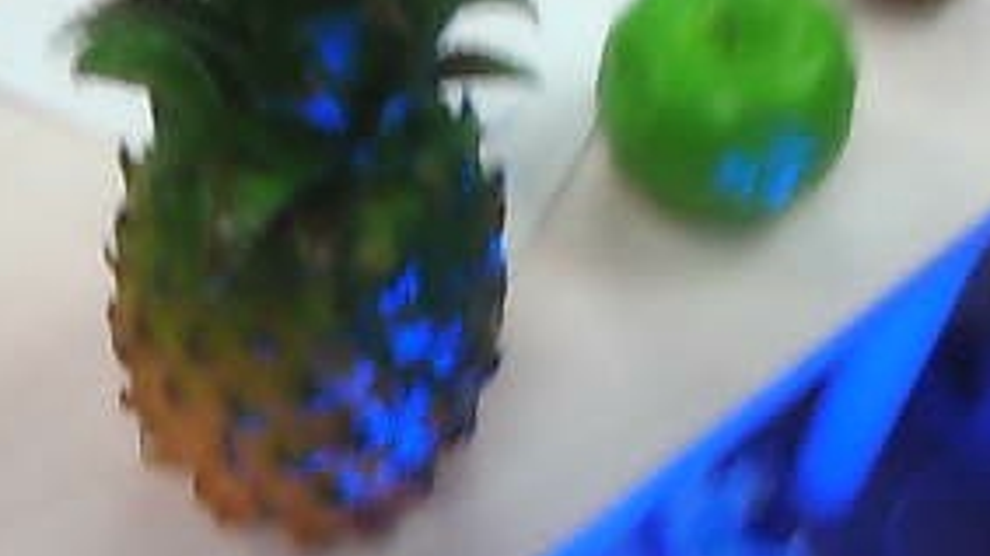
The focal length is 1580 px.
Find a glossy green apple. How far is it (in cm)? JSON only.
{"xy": [729, 68], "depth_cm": 46.7}
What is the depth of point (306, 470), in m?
0.382
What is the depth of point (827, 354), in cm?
48.3
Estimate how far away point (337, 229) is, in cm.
34.0
